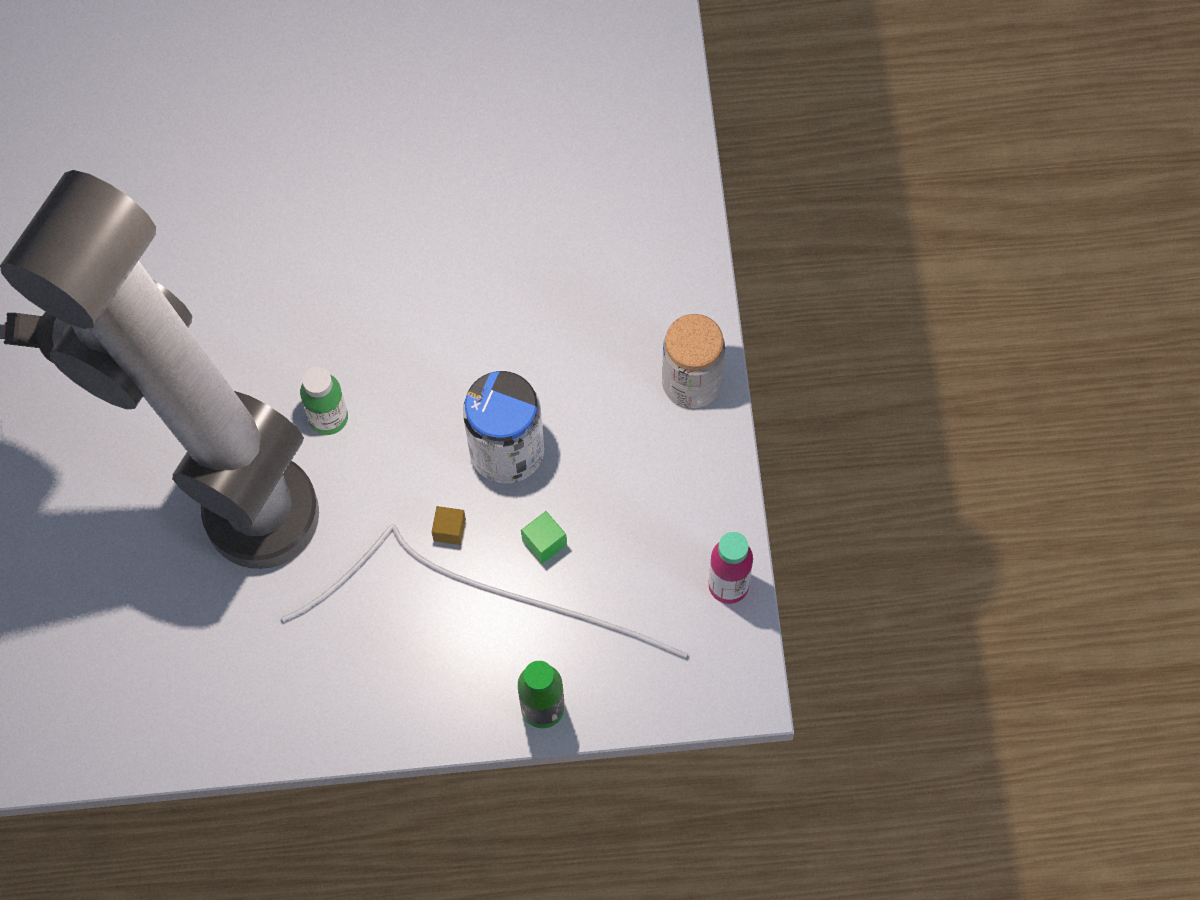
> How far does the camera sit from the bottle at (730,568)?
7.9 feet
> What's the camera depth reading for the block at (544,537)?
8.1 feet
> Order the spot at pixel (946,202) and the spot at pixel (256,430) by distance to the camera: which is closest?
the spot at pixel (256,430)
> Hey, which is nearer the camera, the spot at pixel (526,772) or the spot at pixel (668,15)?
the spot at pixel (668,15)
> camera to the jar at (693,361) distance pls
8.1 feet
> Which is the more distant of the spot at pixel (943,691) and the spot at pixel (712,443)?
the spot at pixel (943,691)
> What distance is the spot at pixel (502,481) from the camera at?
8.3 feet
> Estimate the true distance between the bottle at (730,568) and the jar at (693,361).
0.7 feet
